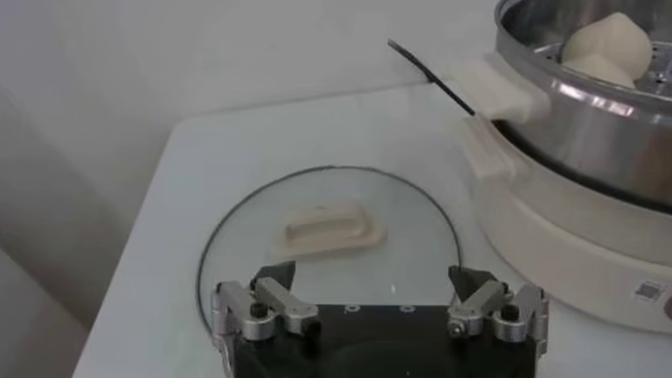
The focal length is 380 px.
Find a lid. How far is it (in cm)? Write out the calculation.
Location: (380, 239)
Edge pixels: (208, 245), (454, 231)
Span in pixels = √((454 − 208)² + (245 − 231)²) = 246 px
Real span ≈ 28.0 cm
Depth = focal length × real span ÷ span in pixels = 380 × 28.0 ÷ 246 = 43.3 cm
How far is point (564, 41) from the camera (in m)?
0.392
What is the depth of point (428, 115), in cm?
60.6
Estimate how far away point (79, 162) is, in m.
0.650
